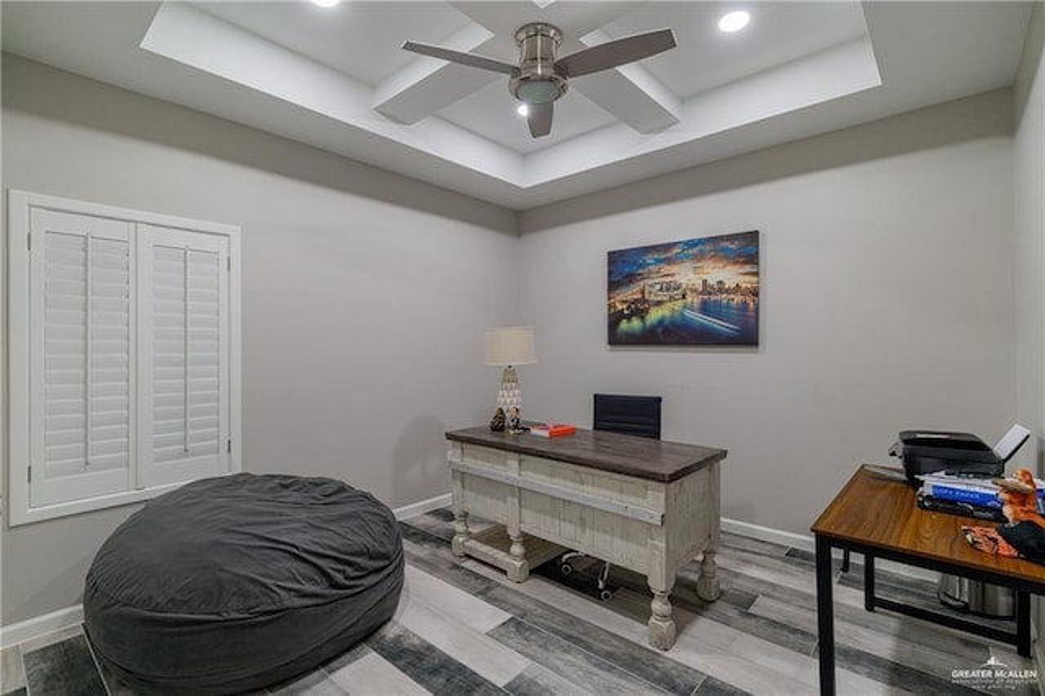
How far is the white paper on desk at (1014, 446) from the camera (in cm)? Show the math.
Opposite edges: (1026, 427), (999, 459)
Real size ≈ 16.3 cm
Size in the image = sqrt((1026 - 999)^2 + (459 - 427)^2) = 42 px
Focal length ≈ 490 px
Depth = focal length * real size / size in the image = 490 * 16.3 / 42 = 190.2 cm
